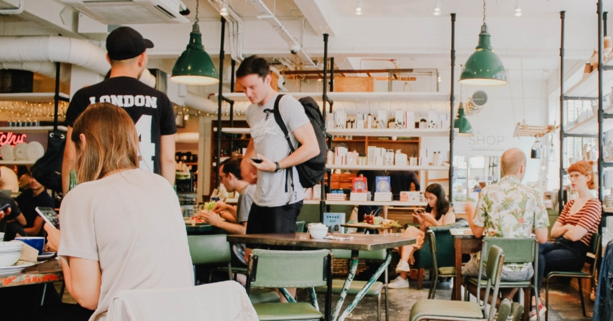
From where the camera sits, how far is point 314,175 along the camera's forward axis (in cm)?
338

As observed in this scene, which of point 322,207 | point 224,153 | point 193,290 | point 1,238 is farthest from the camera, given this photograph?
point 224,153

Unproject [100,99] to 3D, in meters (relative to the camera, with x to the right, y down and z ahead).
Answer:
(-0.92, -0.27, 2.59)

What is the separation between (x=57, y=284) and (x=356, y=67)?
6.49 metres

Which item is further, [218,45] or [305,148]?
[218,45]

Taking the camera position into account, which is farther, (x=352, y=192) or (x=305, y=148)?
(x=352, y=192)

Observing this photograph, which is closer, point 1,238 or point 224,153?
point 1,238

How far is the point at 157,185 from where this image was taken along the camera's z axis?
177 centimetres

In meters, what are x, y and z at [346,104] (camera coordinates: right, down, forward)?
(0.60, -0.85, 8.86)

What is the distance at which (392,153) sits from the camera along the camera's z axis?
778 centimetres

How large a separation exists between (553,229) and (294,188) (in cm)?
338

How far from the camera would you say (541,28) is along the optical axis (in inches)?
308

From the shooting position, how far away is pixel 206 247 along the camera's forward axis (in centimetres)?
381

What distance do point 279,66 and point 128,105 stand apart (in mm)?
8762

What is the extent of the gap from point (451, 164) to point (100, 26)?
4787 mm

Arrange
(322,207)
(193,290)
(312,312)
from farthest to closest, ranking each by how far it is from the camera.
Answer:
(322,207) → (312,312) → (193,290)

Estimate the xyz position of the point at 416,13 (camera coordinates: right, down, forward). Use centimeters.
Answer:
(148, -197, 778)

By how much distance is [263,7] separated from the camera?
19.6 ft

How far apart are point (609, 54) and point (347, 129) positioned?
3.21 meters

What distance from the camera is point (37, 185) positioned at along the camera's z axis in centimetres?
668

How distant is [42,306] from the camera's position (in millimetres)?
2160

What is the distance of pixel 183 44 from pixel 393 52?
2.94 meters

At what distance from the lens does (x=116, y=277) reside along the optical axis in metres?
1.62
